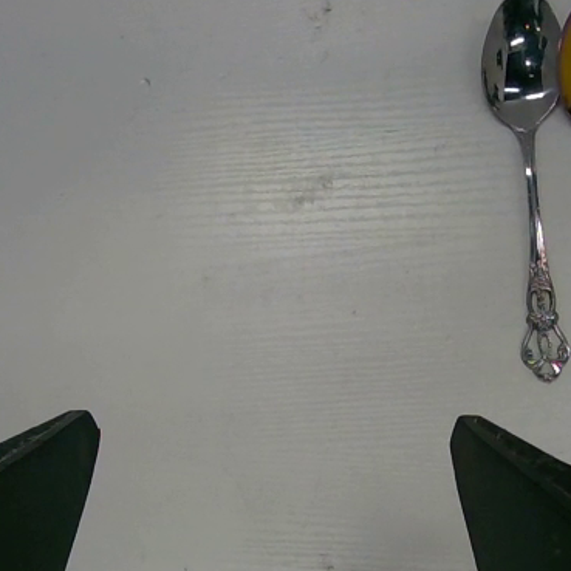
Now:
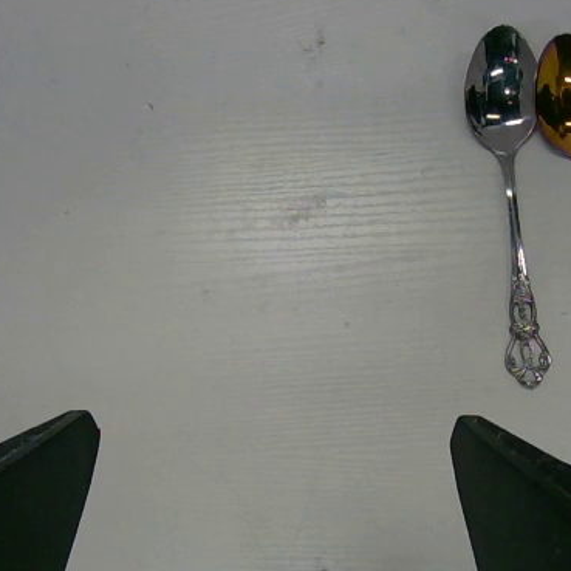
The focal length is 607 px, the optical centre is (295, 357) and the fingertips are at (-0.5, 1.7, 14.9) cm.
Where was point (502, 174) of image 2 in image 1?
[521, 152]
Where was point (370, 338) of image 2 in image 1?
[379, 327]
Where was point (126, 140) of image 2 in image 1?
[122, 118]
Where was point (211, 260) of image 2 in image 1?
[212, 245]
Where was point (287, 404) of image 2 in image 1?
[291, 396]
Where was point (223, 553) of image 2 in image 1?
[227, 548]
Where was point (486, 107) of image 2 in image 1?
[505, 80]
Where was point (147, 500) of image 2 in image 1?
[149, 494]
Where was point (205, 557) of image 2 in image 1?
[208, 552]
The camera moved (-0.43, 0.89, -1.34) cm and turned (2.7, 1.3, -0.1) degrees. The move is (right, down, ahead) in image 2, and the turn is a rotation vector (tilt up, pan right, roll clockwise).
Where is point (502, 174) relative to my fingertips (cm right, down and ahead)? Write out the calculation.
In image 1: (521, 152)
Lens distortion: small
Without the rotation = (521, 152) rotated by (-2.7, -1.3, 0.1) degrees = (503, 185)
Shift in y = 185 - 174 = 11 px
Pixels from centre = 185 - 357 = -172 px
Depth = (focal length × move down - pixels from centre × move ahead) / shift = (607 × 0.89 - (-172) × (-1.34)) / 11 = (540.23 - 230.48) / 11 = 309.75 / 11 = 28.2 cm
Right of the camera = (x - centre x) × depth / focal length = (502 - 295) × 28.2 / 607 = 9.6 cm
Down from the camera = (y - centre y) × depth / focal length = (174 - 357) × 28.2 / 607 = -8.5 cm
From the fingertips = (right, down, depth) - fingertips = (9.6, -8.5, 28.2) - (-0.5, 1.7, 14.9) = (10.1, -10.2, 13.3) cm
Would the fingertips close on that exact spot? no
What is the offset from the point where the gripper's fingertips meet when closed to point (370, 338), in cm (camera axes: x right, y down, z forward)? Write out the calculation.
In image 1: (379, 327)
Lens distortion: small
Without the rotation = (379, 327) rotated by (-2.7, -1.3, 0.1) degrees = (365, 356)
Shift in y = 356 - 338 = 18 px
Pixels from centre = 356 - 357 = -1 px
Depth = (focal length × move down - pixels from centre × move ahead) / shift = (607 × 0.89 - (-1) × (-1.34)) / 18 = (540.23 - 1.34) / 18 = 538.89 / 18 = 29.9 cm
Right of the camera = (x - centre x) × depth / focal length = (370 - 295) × 29.9 / 607 = 3.7 cm
Down from the camera = (y - centre y) × depth / focal length = (338 - 357) × 29.9 / 607 = -0.9 cm
From the fingertips = (right, down, depth) - fingertips = (3.7, -0.9, 29.9) - (-0.5, 1.7, 14.9) = (4.2, -2.6, 15.0) cm
Would the fingertips close on that exact spot? no
